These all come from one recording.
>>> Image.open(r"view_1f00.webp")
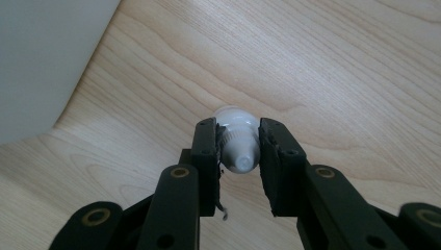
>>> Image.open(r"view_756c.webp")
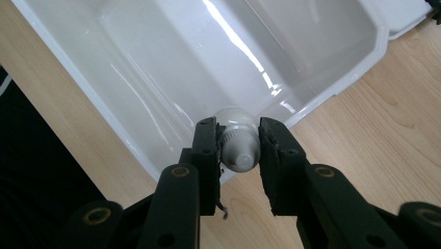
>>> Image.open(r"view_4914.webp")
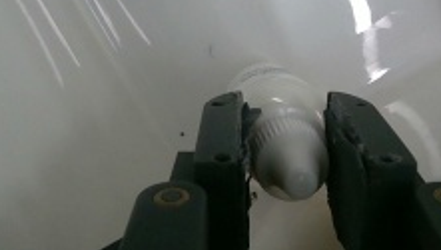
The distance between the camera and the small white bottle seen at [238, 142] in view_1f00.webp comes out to 9.3 centimetres.
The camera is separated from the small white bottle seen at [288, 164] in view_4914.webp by 9.2 centimetres.
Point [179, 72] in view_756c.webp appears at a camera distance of 27.0 centimetres.
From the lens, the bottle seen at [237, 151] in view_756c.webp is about 9.3 centimetres away.
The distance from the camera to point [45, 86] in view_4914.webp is 17.9 centimetres.
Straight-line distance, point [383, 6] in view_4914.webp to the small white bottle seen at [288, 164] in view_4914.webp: 10.5 centimetres.
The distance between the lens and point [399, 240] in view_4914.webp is 7.6 centimetres.
